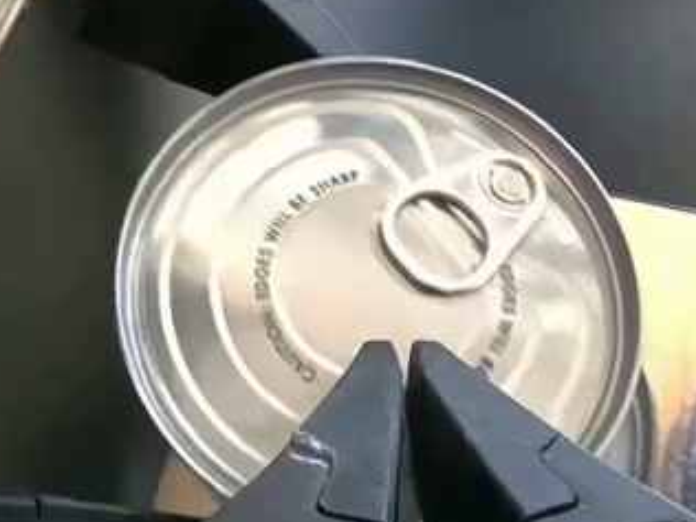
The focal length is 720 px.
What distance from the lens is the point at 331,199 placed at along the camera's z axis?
132 mm

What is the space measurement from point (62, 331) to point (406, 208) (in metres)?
0.15

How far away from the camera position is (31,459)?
0.21 metres

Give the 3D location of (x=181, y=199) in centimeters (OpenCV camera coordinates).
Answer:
(-3.0, -1.1, 13.1)

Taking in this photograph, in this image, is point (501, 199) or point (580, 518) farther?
point (501, 199)

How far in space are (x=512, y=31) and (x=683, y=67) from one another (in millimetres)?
74

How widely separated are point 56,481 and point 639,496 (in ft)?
0.62

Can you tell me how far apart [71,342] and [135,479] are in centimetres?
5.2

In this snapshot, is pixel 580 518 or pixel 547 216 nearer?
pixel 580 518

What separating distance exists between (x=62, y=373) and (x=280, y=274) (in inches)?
5.22

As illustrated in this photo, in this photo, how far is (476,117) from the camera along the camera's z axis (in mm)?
140

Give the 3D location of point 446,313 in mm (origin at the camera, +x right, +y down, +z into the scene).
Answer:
(17, 9, 123)

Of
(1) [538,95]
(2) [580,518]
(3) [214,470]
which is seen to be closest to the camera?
(2) [580,518]

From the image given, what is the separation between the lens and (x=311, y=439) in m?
0.07

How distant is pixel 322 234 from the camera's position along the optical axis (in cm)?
12.9

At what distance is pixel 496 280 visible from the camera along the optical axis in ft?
0.42

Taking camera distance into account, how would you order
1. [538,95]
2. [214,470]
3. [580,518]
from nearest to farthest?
[580,518] → [214,470] → [538,95]

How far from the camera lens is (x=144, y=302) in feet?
0.40

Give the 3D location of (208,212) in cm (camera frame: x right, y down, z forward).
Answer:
(-2.5, -0.9, 13.1)

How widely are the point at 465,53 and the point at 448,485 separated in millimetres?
252

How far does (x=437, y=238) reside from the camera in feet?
0.42

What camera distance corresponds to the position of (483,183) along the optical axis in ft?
0.44

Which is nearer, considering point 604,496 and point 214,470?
point 604,496
